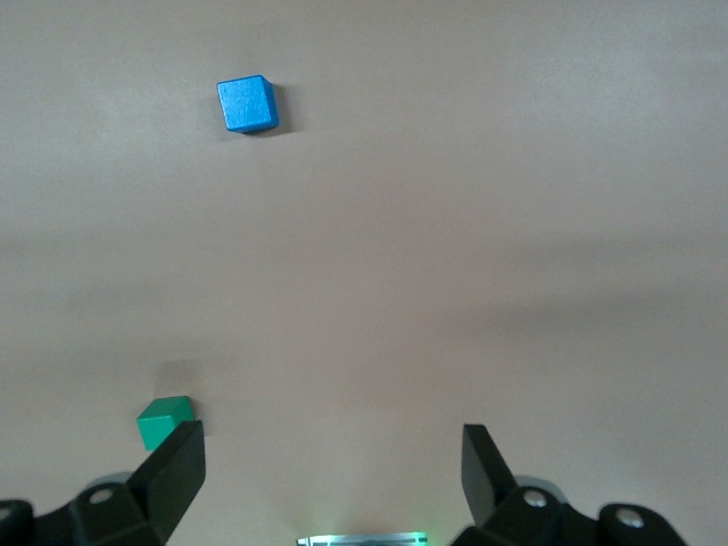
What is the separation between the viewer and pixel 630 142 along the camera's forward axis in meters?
0.511

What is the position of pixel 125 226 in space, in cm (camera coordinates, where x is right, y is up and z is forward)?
(-30.1, 6.0, 54.6)

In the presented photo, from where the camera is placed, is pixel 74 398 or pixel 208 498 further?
pixel 208 498

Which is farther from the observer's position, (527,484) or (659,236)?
(527,484)

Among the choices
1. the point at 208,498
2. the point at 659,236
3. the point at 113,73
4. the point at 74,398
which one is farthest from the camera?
the point at 208,498

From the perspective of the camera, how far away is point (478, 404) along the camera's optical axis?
604mm

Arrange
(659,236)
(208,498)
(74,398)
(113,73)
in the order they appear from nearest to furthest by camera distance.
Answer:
(113,73) < (659,236) < (74,398) < (208,498)

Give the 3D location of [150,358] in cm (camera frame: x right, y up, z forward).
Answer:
(-29.3, -11.4, 59.3)

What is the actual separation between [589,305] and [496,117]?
266 mm

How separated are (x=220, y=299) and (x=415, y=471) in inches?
14.51

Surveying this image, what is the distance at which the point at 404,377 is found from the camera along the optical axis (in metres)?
0.595

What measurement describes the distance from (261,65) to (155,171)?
0.586ft

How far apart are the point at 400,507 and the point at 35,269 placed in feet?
1.972

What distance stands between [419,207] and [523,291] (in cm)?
17.3

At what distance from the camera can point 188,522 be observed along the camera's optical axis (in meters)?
0.666

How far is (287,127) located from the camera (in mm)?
513

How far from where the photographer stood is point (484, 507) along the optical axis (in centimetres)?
12.2

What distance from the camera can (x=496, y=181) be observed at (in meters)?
0.525

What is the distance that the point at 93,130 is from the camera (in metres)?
0.516

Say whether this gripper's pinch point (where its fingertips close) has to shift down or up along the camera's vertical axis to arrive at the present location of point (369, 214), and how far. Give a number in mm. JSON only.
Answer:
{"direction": "up", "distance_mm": 133}

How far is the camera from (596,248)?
1.787 ft

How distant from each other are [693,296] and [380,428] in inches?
17.51

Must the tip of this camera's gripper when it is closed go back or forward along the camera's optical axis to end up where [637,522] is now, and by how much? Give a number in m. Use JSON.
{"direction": "back", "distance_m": 0.071}

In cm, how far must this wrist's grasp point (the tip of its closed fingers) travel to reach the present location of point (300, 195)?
40.6

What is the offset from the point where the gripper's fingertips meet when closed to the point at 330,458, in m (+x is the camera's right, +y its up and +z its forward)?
(-0.042, -0.205, 0.467)

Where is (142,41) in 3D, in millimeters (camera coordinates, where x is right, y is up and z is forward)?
(-252, 262, 490)
